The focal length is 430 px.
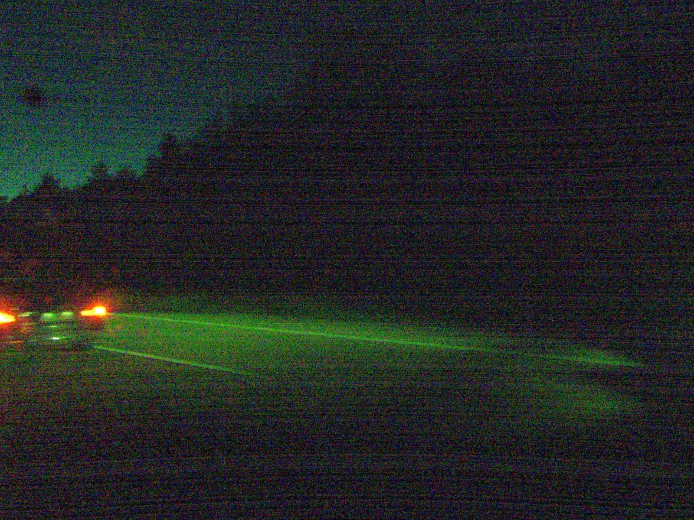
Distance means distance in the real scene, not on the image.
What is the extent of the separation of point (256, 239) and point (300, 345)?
1808 cm

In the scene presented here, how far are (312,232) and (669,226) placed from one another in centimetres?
1609

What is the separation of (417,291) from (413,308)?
3.23 feet

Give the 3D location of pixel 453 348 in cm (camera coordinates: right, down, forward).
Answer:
(212, 170, 843)

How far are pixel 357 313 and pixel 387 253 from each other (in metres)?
4.48

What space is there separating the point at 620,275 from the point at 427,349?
814cm

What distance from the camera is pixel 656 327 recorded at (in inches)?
386

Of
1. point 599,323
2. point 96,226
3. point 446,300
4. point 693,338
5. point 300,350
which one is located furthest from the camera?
point 96,226

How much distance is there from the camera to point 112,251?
34.2 m

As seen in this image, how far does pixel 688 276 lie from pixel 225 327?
13167 millimetres

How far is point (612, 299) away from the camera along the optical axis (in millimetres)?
10476

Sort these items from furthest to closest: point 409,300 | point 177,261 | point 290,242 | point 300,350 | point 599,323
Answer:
point 177,261, point 290,242, point 409,300, point 599,323, point 300,350

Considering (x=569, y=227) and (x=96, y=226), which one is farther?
(x=96, y=226)

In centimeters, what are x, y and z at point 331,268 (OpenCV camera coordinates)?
(-74, 37, 1974)

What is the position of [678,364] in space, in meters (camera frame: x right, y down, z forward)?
(5.49, 1.66, 6.91)

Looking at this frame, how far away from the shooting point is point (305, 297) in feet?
58.8

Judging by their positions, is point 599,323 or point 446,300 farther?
point 446,300

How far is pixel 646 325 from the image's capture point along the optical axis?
388 inches

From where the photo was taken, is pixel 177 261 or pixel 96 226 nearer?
pixel 177 261

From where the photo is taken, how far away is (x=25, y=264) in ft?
129

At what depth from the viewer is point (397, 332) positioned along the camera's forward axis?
34.8 ft

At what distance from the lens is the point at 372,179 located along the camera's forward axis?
30626 millimetres

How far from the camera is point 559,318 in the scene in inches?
449
